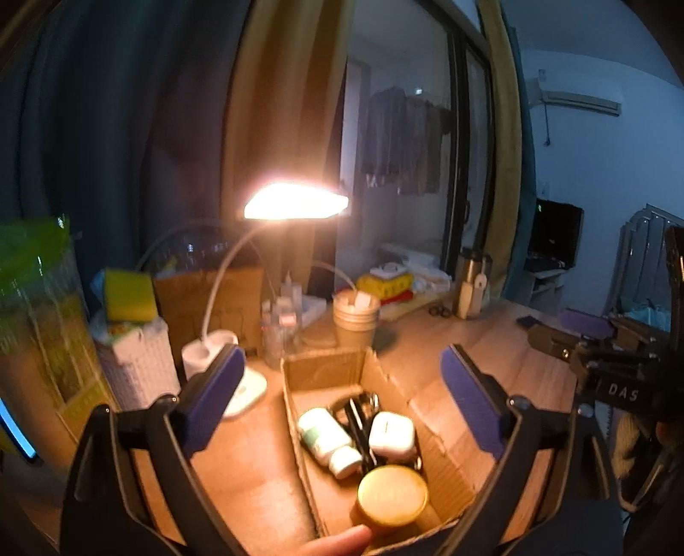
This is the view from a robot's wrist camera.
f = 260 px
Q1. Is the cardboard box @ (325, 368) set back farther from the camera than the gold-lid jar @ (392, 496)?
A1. yes

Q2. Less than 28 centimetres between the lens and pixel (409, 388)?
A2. no

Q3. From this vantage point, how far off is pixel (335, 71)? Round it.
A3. 42 centimetres

